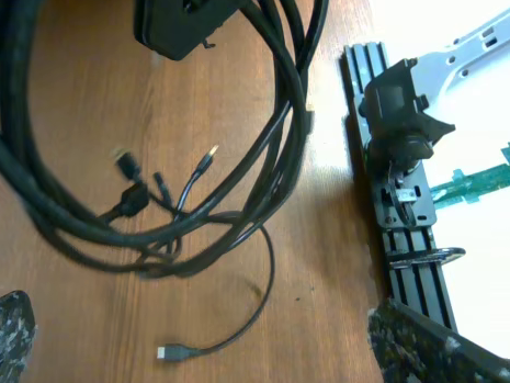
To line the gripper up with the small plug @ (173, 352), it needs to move 46 mm left.
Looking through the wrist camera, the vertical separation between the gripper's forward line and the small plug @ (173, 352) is 315 mm down.
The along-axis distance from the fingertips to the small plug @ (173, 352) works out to 243 mm.
